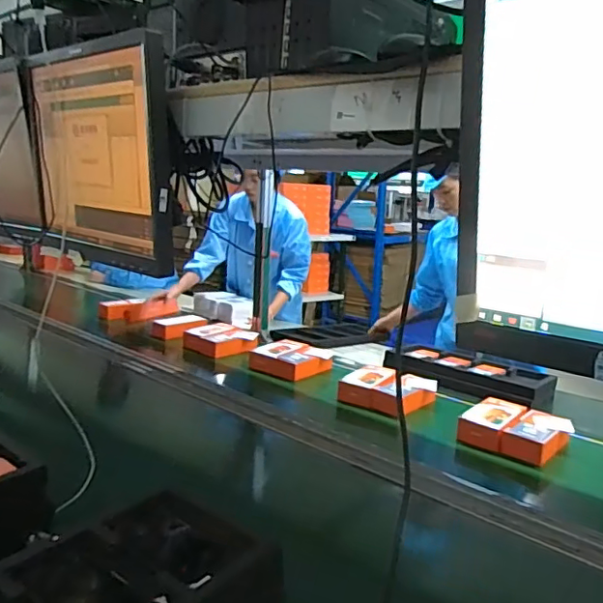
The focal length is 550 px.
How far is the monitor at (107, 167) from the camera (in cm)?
83.7
